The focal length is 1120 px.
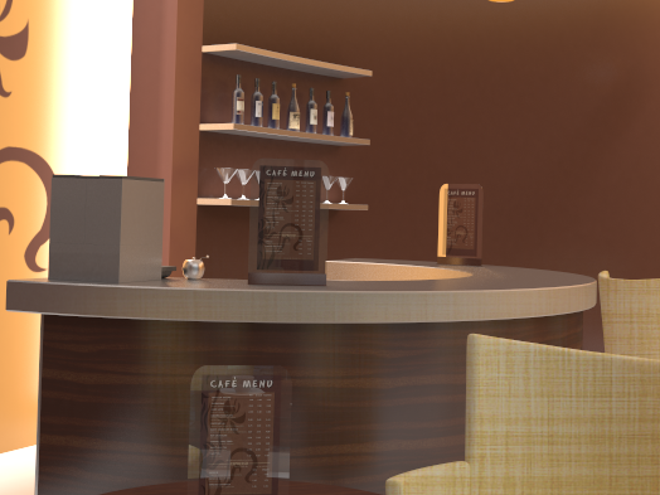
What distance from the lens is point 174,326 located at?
3.49m

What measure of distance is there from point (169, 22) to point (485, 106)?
7.90 ft

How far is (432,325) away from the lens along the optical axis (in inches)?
144

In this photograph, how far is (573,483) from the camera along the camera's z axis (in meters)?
2.98

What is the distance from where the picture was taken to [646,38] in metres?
8.98

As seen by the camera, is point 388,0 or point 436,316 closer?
point 436,316

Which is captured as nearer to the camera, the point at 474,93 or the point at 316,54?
the point at 316,54

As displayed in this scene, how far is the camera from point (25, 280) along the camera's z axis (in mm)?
3596

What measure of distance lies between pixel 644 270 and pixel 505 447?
6374mm

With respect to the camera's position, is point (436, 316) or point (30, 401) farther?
point (30, 401)

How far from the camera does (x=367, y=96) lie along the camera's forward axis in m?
7.50

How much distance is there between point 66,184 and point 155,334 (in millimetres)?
586

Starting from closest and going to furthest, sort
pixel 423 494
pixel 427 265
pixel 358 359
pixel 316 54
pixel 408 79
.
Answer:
pixel 423 494, pixel 358 359, pixel 427 265, pixel 316 54, pixel 408 79

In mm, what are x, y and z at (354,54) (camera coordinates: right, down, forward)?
(164, -1286, 7403)

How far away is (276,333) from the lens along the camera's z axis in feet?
11.4

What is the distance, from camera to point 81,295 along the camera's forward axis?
3.49 meters

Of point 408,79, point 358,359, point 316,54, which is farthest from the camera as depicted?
point 408,79

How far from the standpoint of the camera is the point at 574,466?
9.78 ft

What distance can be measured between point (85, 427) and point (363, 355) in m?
0.89

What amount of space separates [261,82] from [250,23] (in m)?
0.36

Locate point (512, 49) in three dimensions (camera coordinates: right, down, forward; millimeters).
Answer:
(1378, -1497, 8341)

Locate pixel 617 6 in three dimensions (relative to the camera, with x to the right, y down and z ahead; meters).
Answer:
(2.33, -1.94, 8.85)

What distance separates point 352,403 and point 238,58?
3481mm
